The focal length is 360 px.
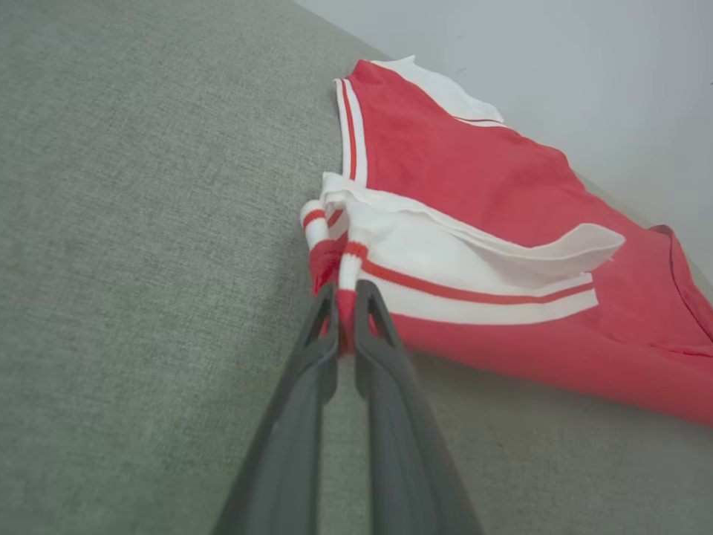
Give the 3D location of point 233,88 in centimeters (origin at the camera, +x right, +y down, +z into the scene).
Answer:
(-6.5, -9.5, 19.0)

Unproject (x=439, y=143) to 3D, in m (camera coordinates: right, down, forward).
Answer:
(0.057, -0.084, 0.248)

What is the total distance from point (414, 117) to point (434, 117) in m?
0.030

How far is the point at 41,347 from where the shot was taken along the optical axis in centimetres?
9.3

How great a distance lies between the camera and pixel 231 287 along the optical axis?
130 mm

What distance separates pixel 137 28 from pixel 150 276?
0.150m

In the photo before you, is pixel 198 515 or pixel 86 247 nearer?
pixel 198 515

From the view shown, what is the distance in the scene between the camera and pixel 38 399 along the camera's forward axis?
0.087 metres

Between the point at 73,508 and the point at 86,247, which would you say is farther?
the point at 86,247

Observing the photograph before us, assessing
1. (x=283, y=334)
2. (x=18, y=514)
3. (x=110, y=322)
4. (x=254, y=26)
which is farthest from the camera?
(x=254, y=26)

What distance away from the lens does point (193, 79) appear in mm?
179

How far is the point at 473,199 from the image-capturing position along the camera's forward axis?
9.18 inches

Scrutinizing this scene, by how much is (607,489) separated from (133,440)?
0.210 m

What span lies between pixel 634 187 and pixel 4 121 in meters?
0.930

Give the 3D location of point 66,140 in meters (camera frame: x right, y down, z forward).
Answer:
(-0.109, -0.048, 0.129)

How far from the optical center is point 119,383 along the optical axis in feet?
0.320

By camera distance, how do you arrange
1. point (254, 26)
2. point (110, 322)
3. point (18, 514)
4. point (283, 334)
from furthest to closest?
point (254, 26) → point (283, 334) → point (110, 322) → point (18, 514)

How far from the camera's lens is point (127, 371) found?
3.94 inches

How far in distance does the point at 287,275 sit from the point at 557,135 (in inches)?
26.95

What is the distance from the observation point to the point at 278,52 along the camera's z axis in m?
0.238

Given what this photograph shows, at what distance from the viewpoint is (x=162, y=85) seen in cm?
16.6

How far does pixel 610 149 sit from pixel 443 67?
36.1 centimetres

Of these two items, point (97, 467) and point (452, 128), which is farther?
point (452, 128)
